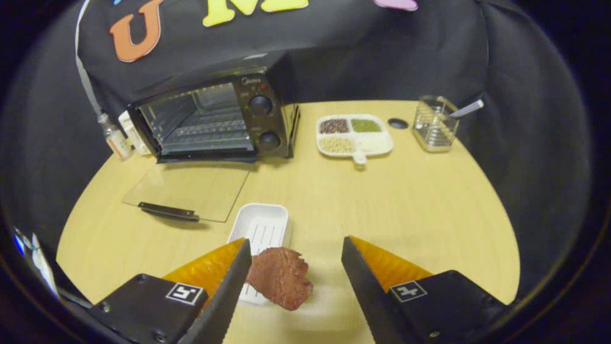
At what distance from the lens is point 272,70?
260mm

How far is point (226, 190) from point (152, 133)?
239 millimetres

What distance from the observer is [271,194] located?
1.048 ft

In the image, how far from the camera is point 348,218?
268 mm

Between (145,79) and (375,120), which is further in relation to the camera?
(145,79)

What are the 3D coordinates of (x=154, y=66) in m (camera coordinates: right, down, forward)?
(-0.554, -0.438, 0.467)

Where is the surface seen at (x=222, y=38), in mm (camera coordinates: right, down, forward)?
(-259, -487, 453)

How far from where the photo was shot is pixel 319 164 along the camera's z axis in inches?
14.36

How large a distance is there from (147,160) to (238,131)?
1.076 feet

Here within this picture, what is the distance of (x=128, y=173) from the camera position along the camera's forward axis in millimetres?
413

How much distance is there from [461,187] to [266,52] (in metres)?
0.646

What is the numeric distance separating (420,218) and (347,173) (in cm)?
15.3

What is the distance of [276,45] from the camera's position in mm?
485

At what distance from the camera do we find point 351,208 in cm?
28.1

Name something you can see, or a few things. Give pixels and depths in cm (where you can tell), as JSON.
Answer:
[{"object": "toaster oven", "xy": [214, 117], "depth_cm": 46.4}, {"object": "food", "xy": [280, 277]}]

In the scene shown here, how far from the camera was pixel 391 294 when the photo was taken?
0.068 meters

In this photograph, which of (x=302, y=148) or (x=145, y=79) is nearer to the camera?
(x=302, y=148)

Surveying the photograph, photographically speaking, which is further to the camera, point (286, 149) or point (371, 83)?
point (371, 83)
